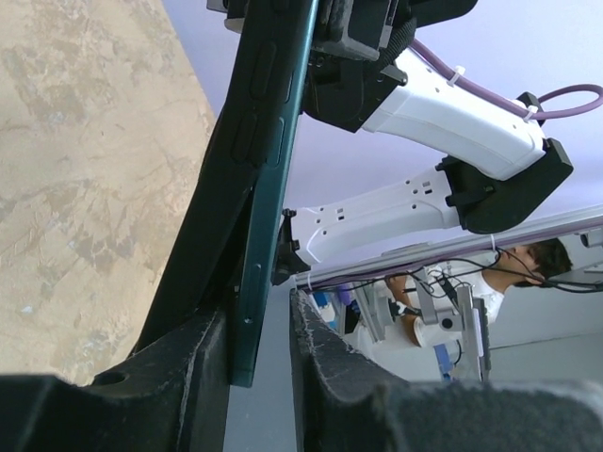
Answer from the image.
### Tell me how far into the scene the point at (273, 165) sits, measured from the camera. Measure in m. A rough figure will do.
Approximately 0.11m

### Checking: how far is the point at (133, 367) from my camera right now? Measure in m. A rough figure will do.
Approximately 0.08m

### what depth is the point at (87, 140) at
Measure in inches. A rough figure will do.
Approximately 17in

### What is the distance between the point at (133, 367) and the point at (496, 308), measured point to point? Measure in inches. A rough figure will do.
Approximately 75in

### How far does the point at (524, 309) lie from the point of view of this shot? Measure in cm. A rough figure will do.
Approximately 284cm

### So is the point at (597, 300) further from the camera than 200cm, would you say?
Yes

